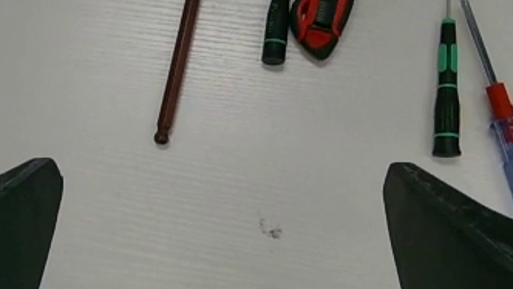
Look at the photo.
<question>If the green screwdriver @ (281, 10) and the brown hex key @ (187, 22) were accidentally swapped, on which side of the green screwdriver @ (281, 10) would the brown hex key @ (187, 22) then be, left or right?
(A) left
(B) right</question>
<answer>B</answer>
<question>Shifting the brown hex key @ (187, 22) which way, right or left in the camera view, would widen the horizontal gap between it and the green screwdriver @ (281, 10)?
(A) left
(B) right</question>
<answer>A</answer>
